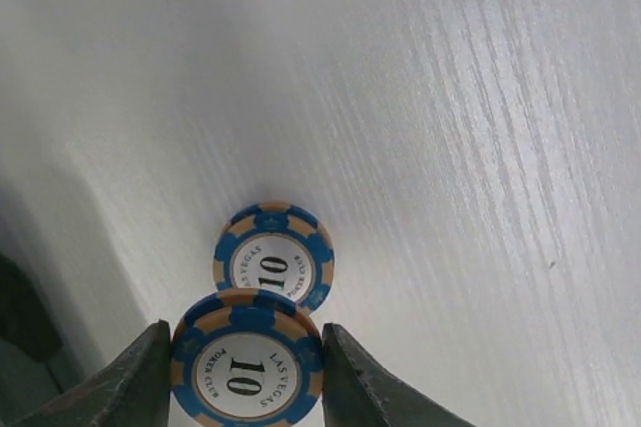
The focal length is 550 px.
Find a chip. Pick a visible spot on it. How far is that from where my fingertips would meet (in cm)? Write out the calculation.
Where the fingertips would meet: at (250, 335), depth ≈ 14.9 cm
Chip: at (274, 249), depth ≈ 17.7 cm
Ahead = object depth - fingertip depth = 17.7 - 14.9 = 2.8 cm
Right of the fingertips ≈ 0.7 cm
Down from the fingertips ≈ -2.4 cm
Total distance = √(ahead² + right² + down²) = √(2.8² + 0.7² + (-2.4)²) = 3.8 cm
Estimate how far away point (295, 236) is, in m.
0.17
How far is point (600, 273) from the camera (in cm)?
17.5
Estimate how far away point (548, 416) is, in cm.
19.8
